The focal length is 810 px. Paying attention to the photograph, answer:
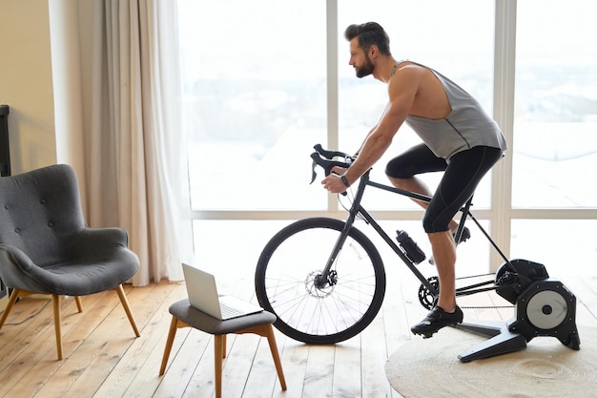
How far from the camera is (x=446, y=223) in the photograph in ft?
10.9

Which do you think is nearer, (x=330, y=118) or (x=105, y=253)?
(x=105, y=253)

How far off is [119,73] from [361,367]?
2262 mm

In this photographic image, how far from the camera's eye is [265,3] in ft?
15.5

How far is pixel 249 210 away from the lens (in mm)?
4922

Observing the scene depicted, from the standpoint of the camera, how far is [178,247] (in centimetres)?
484

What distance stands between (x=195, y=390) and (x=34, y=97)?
6.68ft

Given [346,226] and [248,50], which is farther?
[248,50]

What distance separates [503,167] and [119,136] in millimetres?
2244

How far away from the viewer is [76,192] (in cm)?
414

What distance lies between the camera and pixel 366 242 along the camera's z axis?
143 inches

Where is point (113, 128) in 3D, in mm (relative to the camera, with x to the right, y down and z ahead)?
(-1087, -416, 4754)

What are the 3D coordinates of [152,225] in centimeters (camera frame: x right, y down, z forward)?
(-86, 16, 476)

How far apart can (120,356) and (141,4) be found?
6.60 ft

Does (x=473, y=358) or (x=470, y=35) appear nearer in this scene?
(x=473, y=358)

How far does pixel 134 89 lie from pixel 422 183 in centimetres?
185

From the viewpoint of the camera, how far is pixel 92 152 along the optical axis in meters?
4.71

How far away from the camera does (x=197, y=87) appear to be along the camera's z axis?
191 inches

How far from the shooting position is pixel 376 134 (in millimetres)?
3260

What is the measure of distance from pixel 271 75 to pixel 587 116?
6.12ft

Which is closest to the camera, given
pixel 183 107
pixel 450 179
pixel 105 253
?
pixel 450 179

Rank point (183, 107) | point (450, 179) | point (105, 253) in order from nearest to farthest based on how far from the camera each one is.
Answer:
1. point (450, 179)
2. point (105, 253)
3. point (183, 107)

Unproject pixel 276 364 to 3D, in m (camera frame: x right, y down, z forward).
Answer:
(-0.09, 0.66, 3.24)
